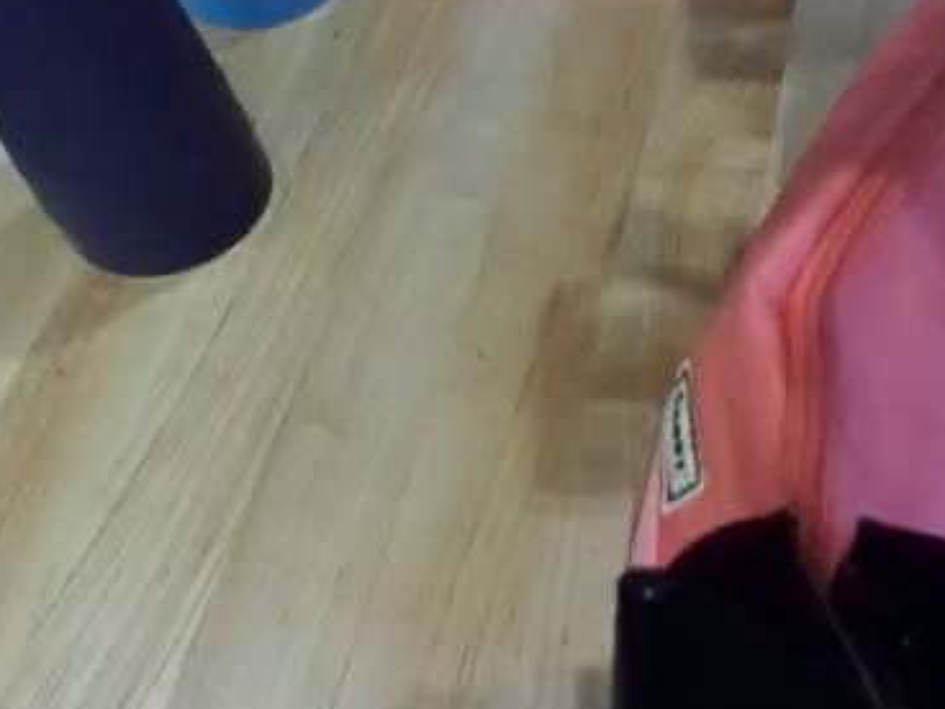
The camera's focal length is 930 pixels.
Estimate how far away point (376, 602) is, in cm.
27.0
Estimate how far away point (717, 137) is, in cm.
34.8
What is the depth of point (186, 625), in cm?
26.8
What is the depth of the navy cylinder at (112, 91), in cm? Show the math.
True size ≈ 6.6 cm
Endpoints: (10, 154), (199, 39)
Size in the image = √((199 − 10)² + (154 − 39)²) = 221 px
Depth = focal length × true size ÷ size in the image = 930 × 6.6 ÷ 221 = 27.8 cm
